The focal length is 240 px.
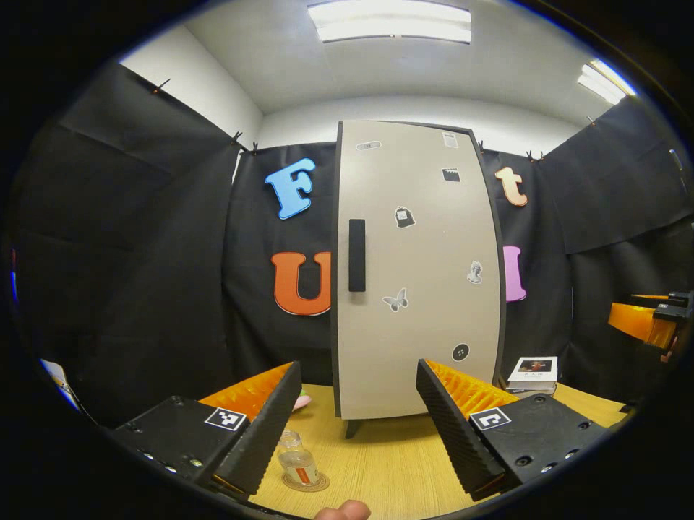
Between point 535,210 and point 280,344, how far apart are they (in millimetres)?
1431

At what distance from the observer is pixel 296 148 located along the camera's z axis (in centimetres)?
114.0

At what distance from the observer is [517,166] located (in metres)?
0.957

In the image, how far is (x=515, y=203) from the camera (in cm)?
92.1

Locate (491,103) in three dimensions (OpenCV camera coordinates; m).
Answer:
(1.394, -1.802, 1.451)

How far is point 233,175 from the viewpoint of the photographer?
3.499 ft

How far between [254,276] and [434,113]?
1.996 metres

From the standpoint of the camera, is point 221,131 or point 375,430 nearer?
point 375,430

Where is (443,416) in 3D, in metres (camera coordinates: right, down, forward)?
(0.046, 0.089, 0.083)

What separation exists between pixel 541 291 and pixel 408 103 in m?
2.006

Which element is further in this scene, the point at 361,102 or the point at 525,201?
the point at 361,102

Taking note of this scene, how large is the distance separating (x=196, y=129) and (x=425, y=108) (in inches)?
71.58

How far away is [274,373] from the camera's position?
0.123 metres

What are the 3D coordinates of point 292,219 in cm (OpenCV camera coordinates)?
(-25.3, -21.2, 102.9)

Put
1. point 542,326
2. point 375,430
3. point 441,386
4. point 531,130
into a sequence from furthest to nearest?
point 531,130, point 542,326, point 375,430, point 441,386

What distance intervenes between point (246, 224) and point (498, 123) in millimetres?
2218

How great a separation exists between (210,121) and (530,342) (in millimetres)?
1918

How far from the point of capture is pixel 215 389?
29.48 inches

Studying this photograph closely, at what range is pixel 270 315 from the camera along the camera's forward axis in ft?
3.022

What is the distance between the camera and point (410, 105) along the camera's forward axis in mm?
1586

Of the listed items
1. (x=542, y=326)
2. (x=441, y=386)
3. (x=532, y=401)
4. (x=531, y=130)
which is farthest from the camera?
(x=531, y=130)

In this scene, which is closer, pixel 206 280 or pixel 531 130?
pixel 206 280

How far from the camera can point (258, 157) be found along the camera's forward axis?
3.707 feet
